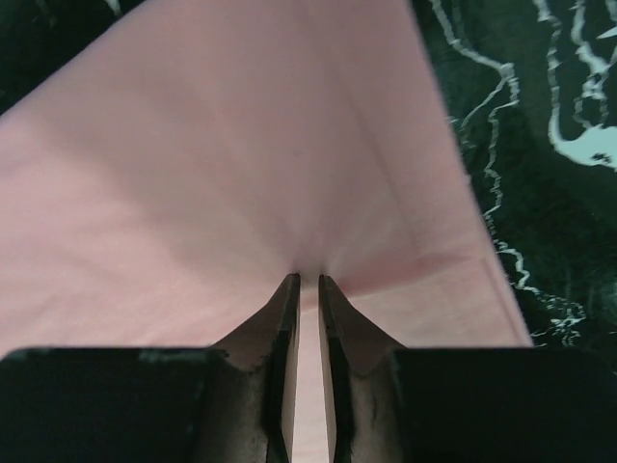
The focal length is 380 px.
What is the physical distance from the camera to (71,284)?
160 mm

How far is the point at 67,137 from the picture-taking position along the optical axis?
12.4 centimetres

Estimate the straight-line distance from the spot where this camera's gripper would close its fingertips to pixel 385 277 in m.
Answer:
0.031

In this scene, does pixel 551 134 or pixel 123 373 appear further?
pixel 551 134

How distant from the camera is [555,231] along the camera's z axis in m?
0.140

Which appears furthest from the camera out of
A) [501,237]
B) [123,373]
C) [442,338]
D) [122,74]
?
[442,338]

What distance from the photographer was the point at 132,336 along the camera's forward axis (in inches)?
7.00

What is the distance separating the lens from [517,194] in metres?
0.132

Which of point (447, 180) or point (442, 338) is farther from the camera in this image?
point (442, 338)

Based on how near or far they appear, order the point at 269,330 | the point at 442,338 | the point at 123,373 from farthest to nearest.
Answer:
1. the point at 442,338
2. the point at 269,330
3. the point at 123,373

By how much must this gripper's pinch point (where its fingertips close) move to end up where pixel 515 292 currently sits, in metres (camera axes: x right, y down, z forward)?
(0.086, 0.004, 0.007)

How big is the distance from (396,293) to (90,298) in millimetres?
133

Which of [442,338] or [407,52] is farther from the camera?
[442,338]

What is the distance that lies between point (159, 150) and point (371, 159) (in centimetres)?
7.1

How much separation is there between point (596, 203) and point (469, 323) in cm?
6.8

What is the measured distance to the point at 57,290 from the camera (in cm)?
16.3

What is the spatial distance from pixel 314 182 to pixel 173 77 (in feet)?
0.179

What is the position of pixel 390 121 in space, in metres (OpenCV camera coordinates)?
(0.025, -0.036, 0.118)

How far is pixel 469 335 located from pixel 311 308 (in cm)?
7.2

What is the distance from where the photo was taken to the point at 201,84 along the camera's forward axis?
0.113 meters

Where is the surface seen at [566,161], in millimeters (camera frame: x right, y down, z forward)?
(85, -25, 125)

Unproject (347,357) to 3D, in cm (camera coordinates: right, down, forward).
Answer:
(0.7, 2.3, 7.3)

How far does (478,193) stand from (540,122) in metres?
0.029

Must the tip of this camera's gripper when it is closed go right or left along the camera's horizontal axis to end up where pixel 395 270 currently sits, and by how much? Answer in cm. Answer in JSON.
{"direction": "right", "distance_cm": 3.5}

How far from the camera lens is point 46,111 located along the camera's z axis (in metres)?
0.119

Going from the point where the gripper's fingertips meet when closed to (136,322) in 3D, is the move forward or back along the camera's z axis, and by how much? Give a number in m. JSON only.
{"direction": "forward", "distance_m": 0.024}

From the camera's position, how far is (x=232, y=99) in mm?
115
